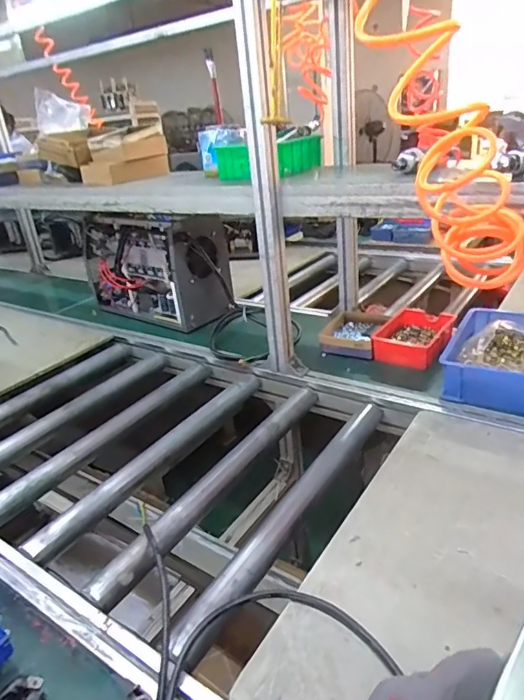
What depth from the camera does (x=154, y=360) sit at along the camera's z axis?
1.368 metres

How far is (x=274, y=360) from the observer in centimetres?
113.0

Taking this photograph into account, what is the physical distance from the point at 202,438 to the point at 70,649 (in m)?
1.524

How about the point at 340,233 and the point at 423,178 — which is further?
the point at 340,233

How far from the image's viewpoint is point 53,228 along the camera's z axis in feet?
8.118

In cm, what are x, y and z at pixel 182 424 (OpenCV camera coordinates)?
(-16.7, 15.6, 104.2)

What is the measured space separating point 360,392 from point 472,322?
33.2 cm

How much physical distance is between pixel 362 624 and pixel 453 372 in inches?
20.92

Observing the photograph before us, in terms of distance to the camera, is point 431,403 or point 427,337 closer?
point 431,403

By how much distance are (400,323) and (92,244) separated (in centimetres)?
100.8

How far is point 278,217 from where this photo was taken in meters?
1.011

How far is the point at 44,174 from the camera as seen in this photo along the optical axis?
61.83 inches

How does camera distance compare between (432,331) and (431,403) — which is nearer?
(431,403)

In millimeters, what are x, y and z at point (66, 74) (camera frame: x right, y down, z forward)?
(-807, -1136, 2042)

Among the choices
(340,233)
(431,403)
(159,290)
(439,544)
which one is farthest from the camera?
(159,290)

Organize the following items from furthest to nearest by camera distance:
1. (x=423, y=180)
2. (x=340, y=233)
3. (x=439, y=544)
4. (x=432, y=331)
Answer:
1. (x=340, y=233)
2. (x=432, y=331)
3. (x=439, y=544)
4. (x=423, y=180)

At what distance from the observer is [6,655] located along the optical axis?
0.530 m

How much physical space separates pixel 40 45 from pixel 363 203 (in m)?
1.730

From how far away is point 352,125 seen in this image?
1.179 m

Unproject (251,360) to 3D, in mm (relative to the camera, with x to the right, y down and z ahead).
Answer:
(-24, 26, 1180)

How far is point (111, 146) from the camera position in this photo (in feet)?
4.380

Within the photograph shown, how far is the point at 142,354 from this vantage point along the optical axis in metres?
1.471

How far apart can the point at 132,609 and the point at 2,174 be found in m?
1.372
